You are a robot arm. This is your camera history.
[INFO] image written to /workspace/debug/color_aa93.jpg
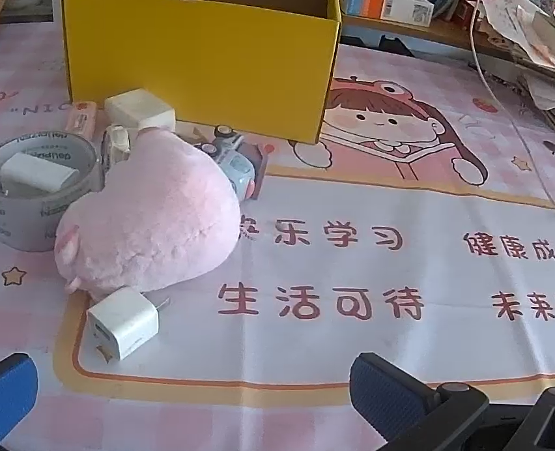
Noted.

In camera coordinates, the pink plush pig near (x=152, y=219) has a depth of 237 millimetres.
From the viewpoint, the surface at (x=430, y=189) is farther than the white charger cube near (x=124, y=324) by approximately 183 millimetres.
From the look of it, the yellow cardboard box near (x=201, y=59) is 384 millimetres from the camera.
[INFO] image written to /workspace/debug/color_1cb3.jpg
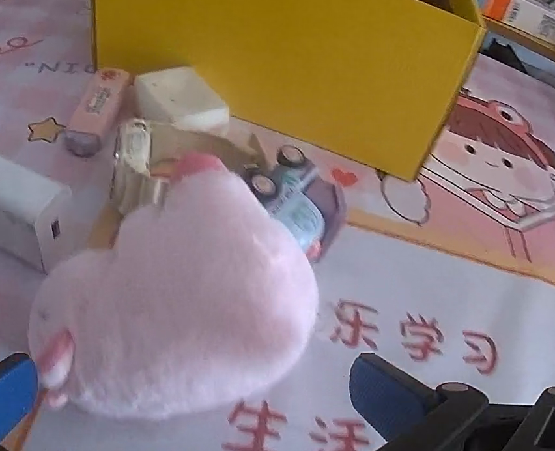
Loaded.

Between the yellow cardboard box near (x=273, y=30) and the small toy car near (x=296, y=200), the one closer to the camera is the small toy car.
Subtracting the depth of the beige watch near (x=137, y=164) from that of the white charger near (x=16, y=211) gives -30 millimetres.
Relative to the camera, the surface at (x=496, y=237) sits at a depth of 302 millimetres.
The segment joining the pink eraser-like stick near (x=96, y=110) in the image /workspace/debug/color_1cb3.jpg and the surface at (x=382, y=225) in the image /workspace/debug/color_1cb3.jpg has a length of 182 millimetres.
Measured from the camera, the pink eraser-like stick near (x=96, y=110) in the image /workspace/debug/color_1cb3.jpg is 270 millimetres away.
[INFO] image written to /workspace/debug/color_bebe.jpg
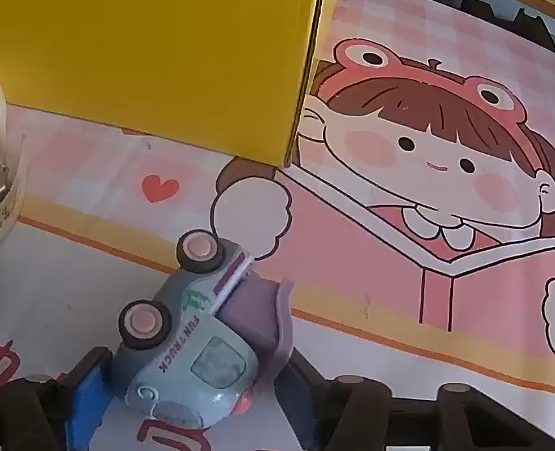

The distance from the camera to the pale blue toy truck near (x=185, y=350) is 117 millimetres.
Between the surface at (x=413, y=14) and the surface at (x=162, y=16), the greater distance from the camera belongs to the surface at (x=413, y=14).
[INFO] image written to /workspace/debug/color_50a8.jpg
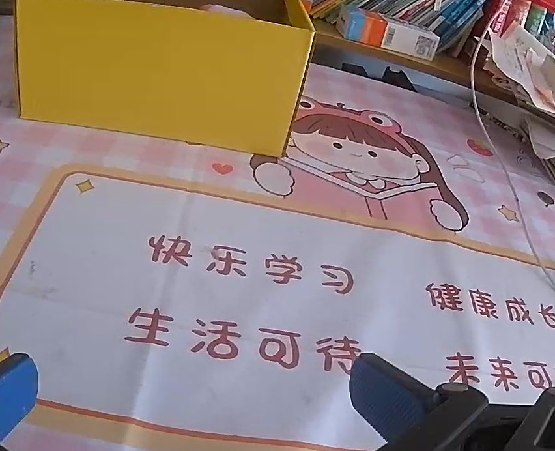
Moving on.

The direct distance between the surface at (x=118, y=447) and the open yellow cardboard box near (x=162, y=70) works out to 277 millimetres.
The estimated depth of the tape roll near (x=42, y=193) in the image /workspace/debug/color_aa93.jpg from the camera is 279 millimetres.
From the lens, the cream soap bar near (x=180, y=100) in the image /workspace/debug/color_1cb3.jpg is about 273 millimetres away.
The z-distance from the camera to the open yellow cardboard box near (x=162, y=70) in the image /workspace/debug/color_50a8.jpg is 359 millimetres.
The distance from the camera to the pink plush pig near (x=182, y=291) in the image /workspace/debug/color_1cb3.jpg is 144 millimetres.
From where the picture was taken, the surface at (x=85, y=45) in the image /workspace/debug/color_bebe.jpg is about 190 millimetres away.
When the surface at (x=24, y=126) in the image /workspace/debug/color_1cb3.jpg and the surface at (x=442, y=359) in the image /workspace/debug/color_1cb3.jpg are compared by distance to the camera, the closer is the surface at (x=442, y=359) in the image /workspace/debug/color_1cb3.jpg.
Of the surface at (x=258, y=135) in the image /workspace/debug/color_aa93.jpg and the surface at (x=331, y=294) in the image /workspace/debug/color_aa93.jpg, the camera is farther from the surface at (x=258, y=135) in the image /workspace/debug/color_aa93.jpg.
